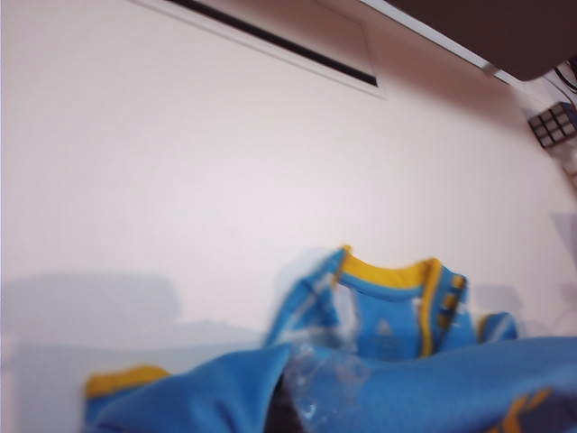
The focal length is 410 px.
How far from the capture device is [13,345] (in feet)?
0.62

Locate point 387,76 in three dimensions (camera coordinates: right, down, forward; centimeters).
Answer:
(11.0, -17.1, 49.6)

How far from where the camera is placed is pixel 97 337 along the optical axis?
0.687 feet

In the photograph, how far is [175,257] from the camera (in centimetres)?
25.0

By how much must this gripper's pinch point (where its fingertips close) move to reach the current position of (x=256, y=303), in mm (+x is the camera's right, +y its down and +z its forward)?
(-17, 19, 175)

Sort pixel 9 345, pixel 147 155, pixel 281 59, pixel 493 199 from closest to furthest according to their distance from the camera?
pixel 9 345, pixel 147 155, pixel 281 59, pixel 493 199

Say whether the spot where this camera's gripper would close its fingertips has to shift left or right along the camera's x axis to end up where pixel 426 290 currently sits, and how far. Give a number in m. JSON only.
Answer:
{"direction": "right", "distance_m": 0.125}

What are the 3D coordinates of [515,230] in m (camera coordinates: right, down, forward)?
(0.285, 0.017, 0.535)

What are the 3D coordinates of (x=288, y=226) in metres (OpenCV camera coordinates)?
(-0.006, 0.007, 0.312)

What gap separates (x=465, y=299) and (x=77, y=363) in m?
0.33

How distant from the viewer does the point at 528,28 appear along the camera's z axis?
599 millimetres

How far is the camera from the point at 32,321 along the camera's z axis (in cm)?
19.6

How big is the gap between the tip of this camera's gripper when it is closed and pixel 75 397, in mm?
146

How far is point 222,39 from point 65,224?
0.21m

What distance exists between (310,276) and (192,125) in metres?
0.14

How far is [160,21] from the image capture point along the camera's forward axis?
0.32 metres

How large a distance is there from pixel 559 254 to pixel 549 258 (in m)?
0.04

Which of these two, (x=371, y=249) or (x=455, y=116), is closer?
(x=371, y=249)

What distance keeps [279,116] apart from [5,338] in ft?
0.82

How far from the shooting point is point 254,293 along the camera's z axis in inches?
10.69

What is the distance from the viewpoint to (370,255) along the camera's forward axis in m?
0.35

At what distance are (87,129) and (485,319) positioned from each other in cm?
38.8

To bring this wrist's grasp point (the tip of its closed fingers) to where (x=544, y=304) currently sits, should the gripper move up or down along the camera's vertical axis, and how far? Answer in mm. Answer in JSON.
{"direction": "down", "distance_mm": 69}

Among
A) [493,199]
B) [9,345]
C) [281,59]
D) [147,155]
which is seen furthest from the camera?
[493,199]

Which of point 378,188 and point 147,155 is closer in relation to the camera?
point 147,155

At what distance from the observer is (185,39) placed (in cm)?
32.7
